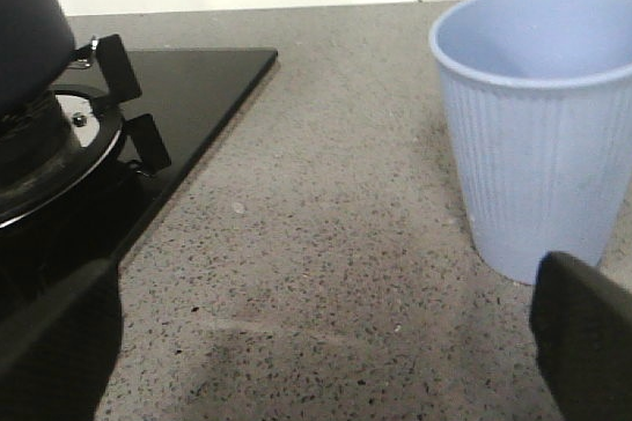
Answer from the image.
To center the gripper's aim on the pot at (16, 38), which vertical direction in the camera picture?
Move the hand up.
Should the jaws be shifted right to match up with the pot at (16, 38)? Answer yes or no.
no
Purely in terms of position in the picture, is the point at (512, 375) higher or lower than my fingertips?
In the picture, the point at (512, 375) appears lower than the fingertips.
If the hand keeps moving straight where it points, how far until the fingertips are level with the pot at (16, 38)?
Around 21.6 centimeters to go.
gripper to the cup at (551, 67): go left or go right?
Right.
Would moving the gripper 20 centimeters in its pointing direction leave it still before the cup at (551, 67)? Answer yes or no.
no
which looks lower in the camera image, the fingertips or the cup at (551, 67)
In the camera image, the fingertips appear lower than the cup at (551, 67).
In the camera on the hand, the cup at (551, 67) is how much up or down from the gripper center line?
Offset is 1.7 centimeters up.
